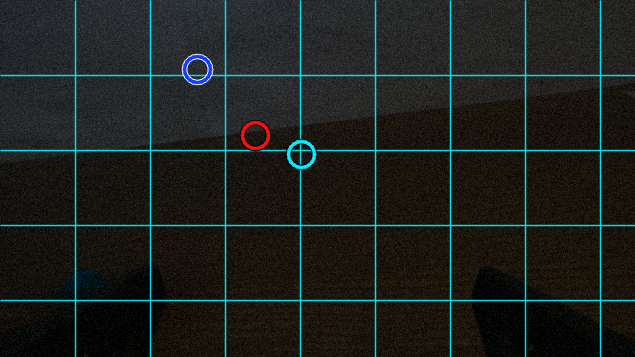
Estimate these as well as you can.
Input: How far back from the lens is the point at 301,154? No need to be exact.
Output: 538mm.
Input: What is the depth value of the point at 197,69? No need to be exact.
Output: 579mm.
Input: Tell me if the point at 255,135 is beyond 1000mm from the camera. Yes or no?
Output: No.
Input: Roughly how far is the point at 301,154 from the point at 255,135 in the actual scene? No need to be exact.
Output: 134mm.
